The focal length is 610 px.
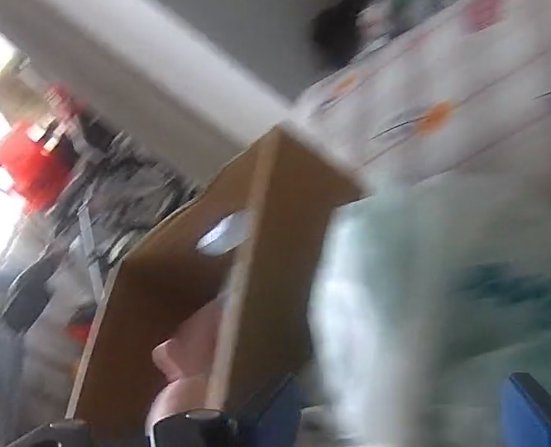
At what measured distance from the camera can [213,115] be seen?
1958 mm

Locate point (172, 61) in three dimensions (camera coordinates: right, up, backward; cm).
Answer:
(-32.2, 48.4, -181.4)

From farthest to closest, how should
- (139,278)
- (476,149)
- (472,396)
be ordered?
(139,278)
(476,149)
(472,396)

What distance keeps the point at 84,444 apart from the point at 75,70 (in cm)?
185.1

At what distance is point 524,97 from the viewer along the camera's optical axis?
0.476 meters

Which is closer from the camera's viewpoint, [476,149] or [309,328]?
[309,328]

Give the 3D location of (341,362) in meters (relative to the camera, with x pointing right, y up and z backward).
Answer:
(0.034, -0.074, -0.322)

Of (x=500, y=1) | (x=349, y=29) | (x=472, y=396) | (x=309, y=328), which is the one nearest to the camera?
(x=472, y=396)

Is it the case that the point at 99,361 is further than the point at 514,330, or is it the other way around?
the point at 99,361

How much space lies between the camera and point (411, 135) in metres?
0.595

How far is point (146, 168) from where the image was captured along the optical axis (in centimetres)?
209.6

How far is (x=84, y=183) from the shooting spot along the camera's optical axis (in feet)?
7.084

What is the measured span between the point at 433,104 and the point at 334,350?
339mm

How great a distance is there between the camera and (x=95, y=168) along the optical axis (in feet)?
6.911

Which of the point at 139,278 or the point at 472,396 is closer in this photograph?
the point at 472,396

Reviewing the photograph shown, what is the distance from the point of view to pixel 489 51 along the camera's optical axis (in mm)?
555

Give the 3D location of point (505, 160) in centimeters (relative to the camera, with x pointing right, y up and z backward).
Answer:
(17.7, 5.0, -45.5)

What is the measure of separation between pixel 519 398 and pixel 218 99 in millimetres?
1855

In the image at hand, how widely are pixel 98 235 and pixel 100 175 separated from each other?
217mm

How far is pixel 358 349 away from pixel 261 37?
1.708m

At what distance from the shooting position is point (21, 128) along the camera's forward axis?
2146mm

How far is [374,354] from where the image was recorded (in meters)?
0.290

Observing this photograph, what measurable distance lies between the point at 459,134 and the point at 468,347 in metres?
0.300
